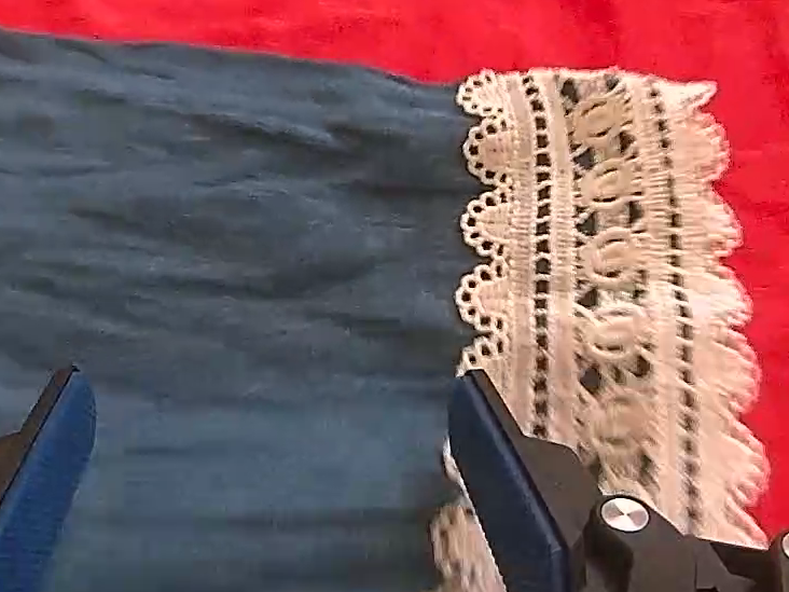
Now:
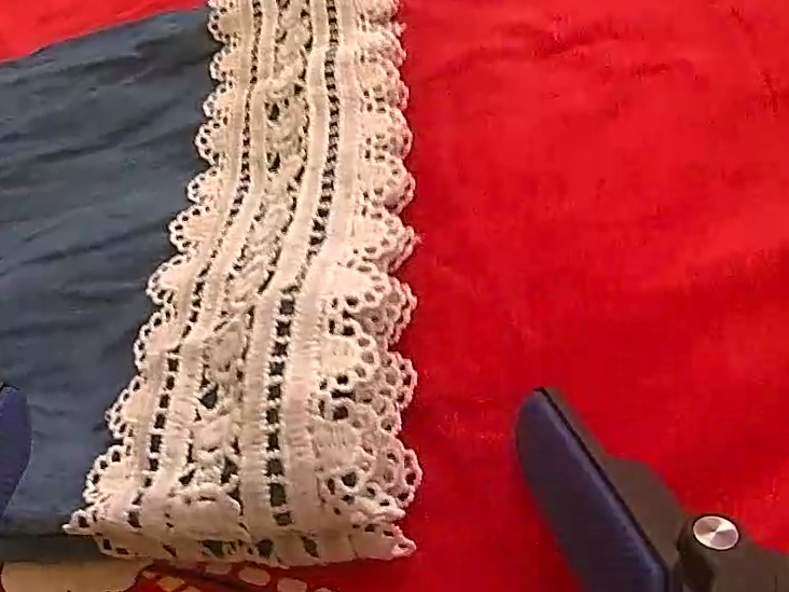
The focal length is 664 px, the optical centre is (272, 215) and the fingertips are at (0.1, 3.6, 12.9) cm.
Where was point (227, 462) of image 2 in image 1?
out of view
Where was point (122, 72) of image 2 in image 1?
[303, 164]
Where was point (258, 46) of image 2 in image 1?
[547, 219]
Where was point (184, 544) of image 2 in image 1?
out of view
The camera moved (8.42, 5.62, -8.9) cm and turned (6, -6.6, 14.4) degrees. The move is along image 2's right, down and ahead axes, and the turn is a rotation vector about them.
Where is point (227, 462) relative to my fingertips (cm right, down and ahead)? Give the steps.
Same point in image 1: out of view, so can't triangulate
Depth ~ 11.6 cm
Right of the camera ~ -0.8 cm
Down from the camera ~ 4.5 cm
Offset = (right, down, depth) - fingertips = (-0.8, 4.5, 11.6) - (0.1, 3.6, 12.9) = (-0.9, 0.9, -1.3) cm
Between the fingers? yes
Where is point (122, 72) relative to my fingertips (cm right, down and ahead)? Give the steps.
Same point in image 1: (303, 164)
Lens distortion: small
Without the rotation = (303, 164) rotated by (-6, 6.6, -14.4) degrees = (374, 217)
Parallax in x = 374 - 122 = 252 px
Pixels from centre = 374 - 272 = 102 px
Depth = (focal length * move right - pixels from centre * move ahead) / parallax = (664 * 8.42 - 102 * (-8.9)) / 252 = (5590.88 - (-907.8)) / 252 = 6498.68 / 252 = 25.8 cm
Right of the camera ~ -6.0 cm
Down from the camera ~ -5.7 cm
Offset = (right, down, depth) - fingertips = (-6.0, -5.7, 25.8) - (0.1, 3.6, 12.9) = (-6.1, -9.3, 12.9) cm
Between the fingers? no
